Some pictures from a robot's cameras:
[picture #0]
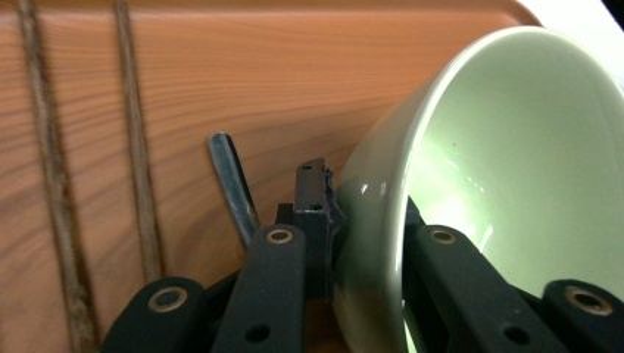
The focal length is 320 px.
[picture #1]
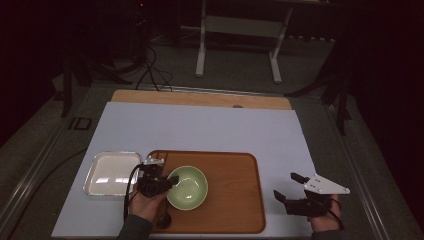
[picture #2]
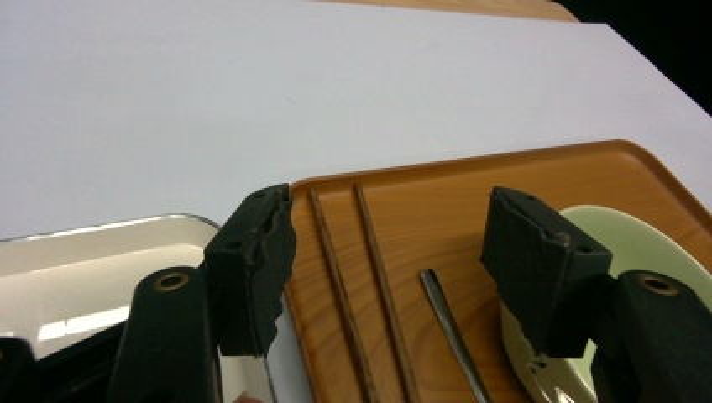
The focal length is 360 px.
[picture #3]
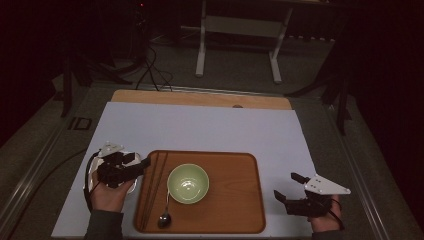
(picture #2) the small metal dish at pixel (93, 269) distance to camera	175 mm
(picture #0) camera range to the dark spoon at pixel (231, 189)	123 mm
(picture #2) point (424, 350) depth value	189 mm
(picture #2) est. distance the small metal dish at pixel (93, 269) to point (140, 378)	160 mm
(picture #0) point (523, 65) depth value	101 mm
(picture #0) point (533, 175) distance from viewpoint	122 mm
